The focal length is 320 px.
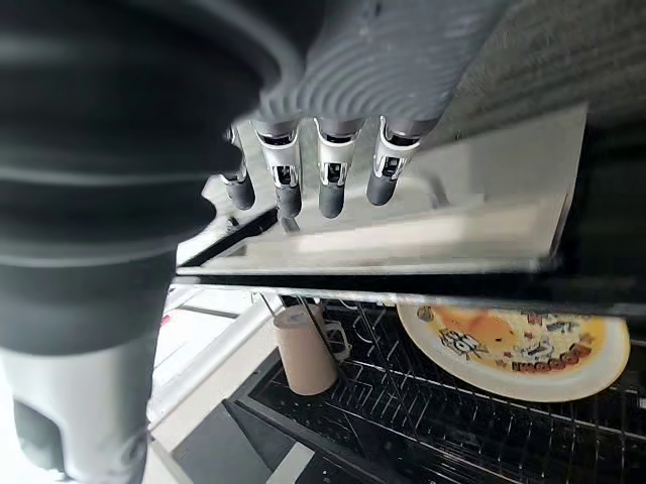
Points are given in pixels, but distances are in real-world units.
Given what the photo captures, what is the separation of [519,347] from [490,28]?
38.0cm

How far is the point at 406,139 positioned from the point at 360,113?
3.7cm

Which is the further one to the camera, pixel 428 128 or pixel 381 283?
pixel 381 283

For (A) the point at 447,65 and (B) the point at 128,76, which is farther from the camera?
(A) the point at 447,65

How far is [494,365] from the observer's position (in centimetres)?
37.8

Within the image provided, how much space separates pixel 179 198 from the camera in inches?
2.32

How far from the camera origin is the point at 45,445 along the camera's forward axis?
66mm

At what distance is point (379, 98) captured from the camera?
90 mm

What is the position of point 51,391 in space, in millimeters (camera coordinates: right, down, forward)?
(-50, 26, 63)

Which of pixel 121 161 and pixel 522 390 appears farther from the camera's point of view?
pixel 522 390

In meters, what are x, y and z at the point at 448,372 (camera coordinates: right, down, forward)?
(0.180, 0.145, 0.409)

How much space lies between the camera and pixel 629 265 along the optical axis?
5.30 inches

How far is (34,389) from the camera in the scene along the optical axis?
0.062 m

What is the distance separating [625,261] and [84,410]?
0.199 m

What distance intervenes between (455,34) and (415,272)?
0.130 meters

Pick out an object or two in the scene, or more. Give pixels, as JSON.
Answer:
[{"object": "plate", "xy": [515, 348]}, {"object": "tan cup", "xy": [304, 353]}]

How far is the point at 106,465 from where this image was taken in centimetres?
7.5

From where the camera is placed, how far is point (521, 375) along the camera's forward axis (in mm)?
358
